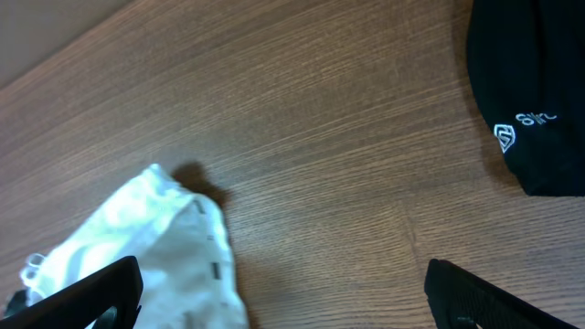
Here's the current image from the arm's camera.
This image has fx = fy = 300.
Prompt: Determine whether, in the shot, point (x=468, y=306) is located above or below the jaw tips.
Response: Below

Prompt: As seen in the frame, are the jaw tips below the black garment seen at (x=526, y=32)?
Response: Yes

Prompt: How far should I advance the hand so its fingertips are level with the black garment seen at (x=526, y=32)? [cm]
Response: ~12.8 cm

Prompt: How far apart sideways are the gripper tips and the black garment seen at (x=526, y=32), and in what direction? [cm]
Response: 14.6 cm to the right

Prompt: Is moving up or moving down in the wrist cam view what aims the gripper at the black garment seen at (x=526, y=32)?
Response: Up

